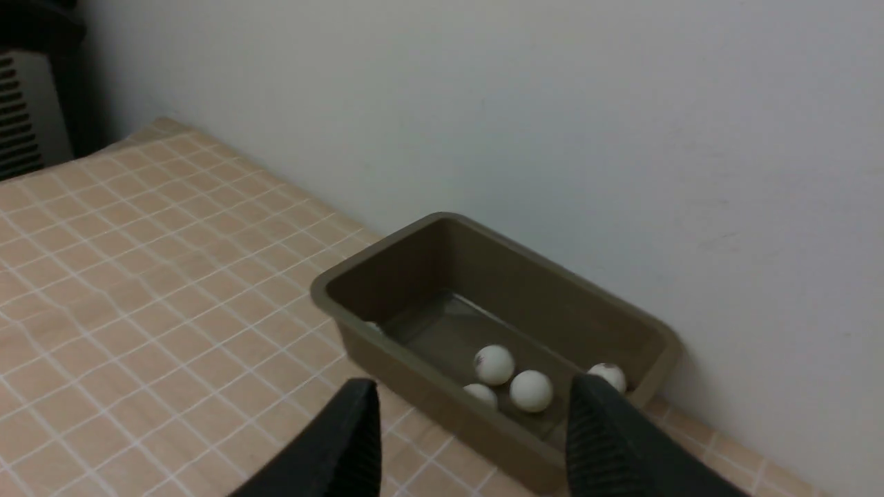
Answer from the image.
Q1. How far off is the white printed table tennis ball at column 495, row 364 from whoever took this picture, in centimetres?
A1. 61.2

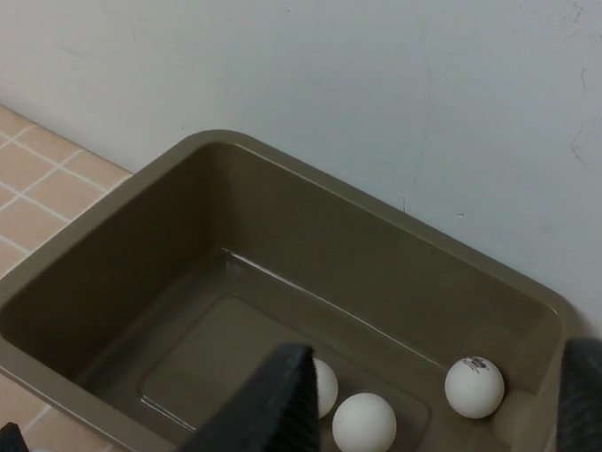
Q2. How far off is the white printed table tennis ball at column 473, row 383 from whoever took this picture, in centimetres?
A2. 52.8

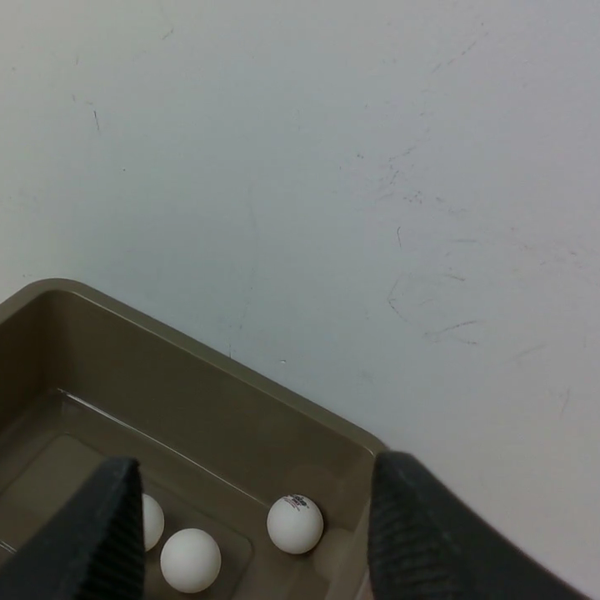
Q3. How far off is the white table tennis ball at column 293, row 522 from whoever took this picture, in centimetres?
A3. 52.7

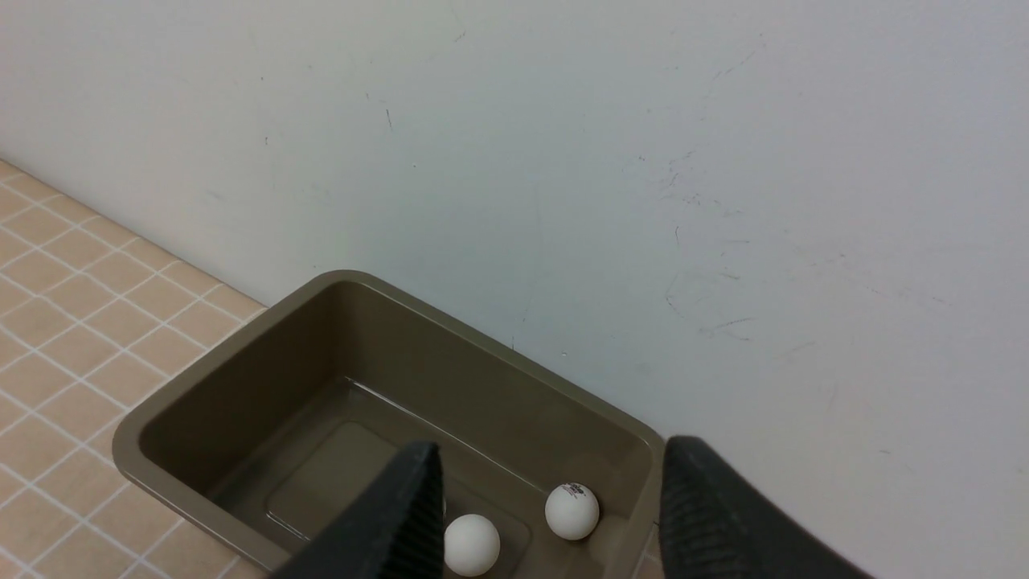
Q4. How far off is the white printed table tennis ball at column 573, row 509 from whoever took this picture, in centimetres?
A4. 52.7

